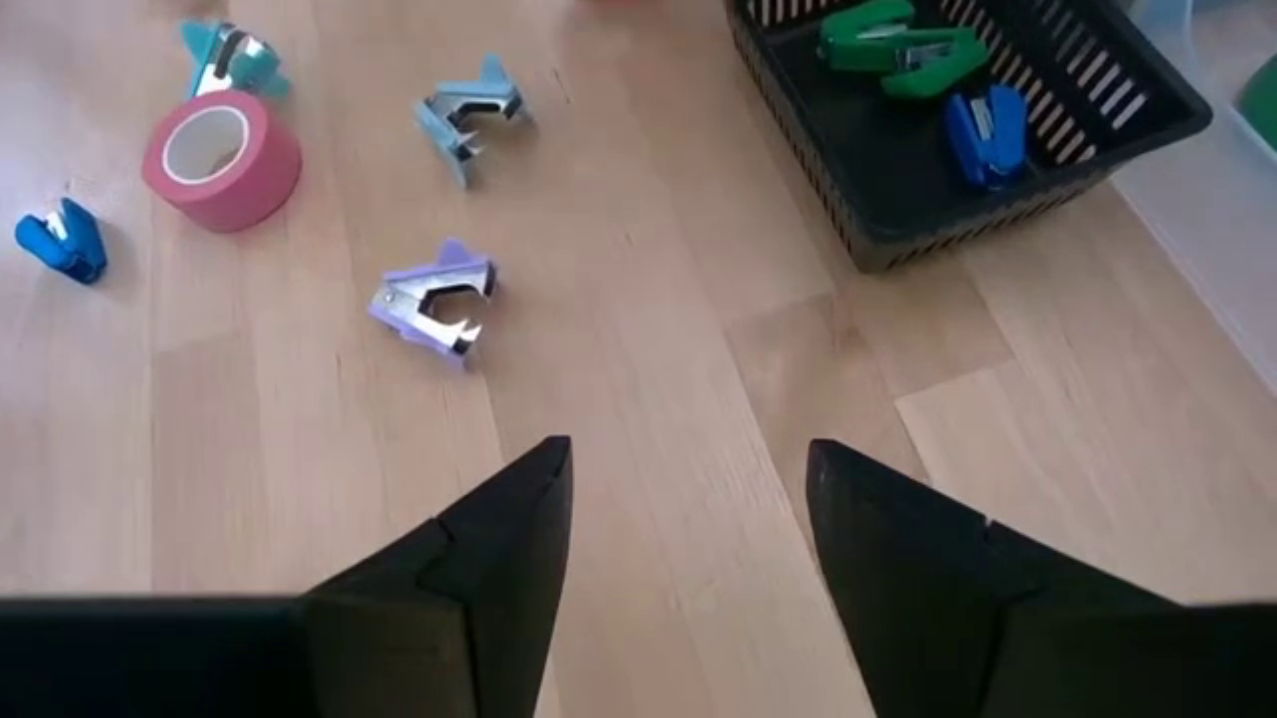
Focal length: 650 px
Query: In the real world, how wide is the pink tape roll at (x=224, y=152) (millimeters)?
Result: Approximately 65 mm.
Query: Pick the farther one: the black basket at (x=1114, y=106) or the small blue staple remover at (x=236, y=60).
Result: I'd go with the small blue staple remover.
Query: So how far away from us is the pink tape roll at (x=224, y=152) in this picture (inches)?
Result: Around 11.8 in.
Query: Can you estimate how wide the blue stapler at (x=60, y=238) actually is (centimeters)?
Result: About 3.6 cm, judging by the image.
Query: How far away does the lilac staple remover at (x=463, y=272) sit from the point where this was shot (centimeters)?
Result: 25.1 cm from the camera.
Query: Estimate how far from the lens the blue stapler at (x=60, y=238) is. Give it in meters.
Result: It's about 0.292 m away.
